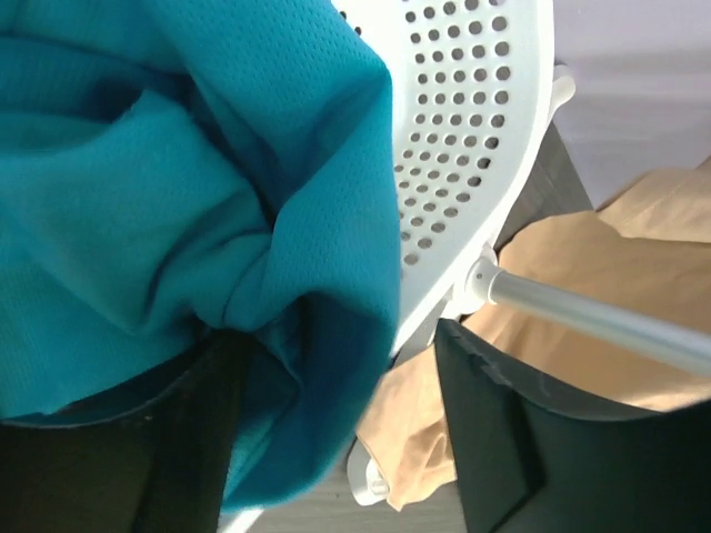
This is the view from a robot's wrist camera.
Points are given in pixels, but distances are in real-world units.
[request] Could you work out the distance between pixel x=381, y=114 and pixel x=422, y=42?
[reply] About 15.8 cm.
[request] Tell me if pixel x=523, y=429 is farther away than pixel x=571, y=154. Yes or no?
[reply] No.
[request] Tell me how far into the scene pixel x=387, y=89 sits, measured from the camera.
[reply] About 10.3 cm.
[request] Depth ordering question: pixel x=422, y=42 in front of pixel x=691, y=260 relative to the camera? Yes or no?
[reply] Yes.
[request] Could you estimate how far pixel x=381, y=114 is from the camera?
[reply] About 10.4 cm.
[request] How far from the camera would you say pixel x=337, y=371 is?
[reply] About 12.0 cm.
